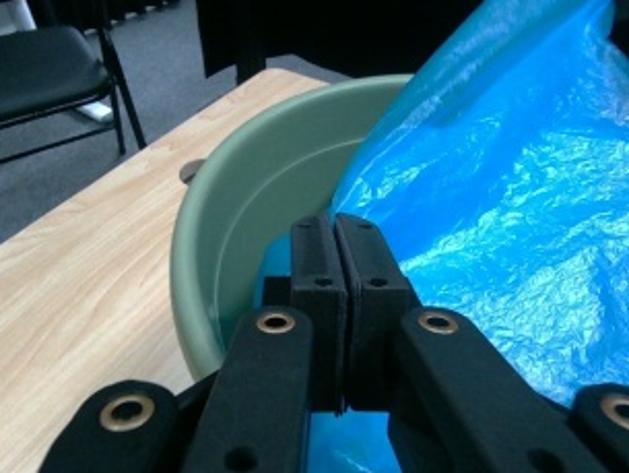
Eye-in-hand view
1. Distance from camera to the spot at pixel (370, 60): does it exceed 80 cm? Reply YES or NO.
YES.
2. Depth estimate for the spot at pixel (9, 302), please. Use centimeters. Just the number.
35.3
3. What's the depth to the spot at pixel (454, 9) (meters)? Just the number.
1.107
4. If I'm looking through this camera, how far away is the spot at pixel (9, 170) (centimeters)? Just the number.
138.8
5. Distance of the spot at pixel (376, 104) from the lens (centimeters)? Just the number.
22.6
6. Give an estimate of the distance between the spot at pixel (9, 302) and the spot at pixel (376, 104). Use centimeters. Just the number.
33.2
